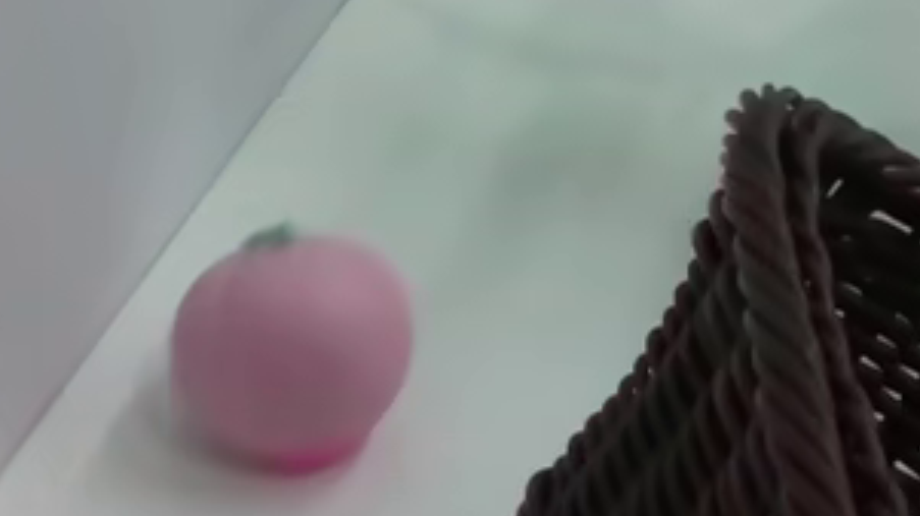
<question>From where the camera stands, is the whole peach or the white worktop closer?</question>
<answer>the whole peach</answer>
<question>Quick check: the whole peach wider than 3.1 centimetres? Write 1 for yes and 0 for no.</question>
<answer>1</answer>
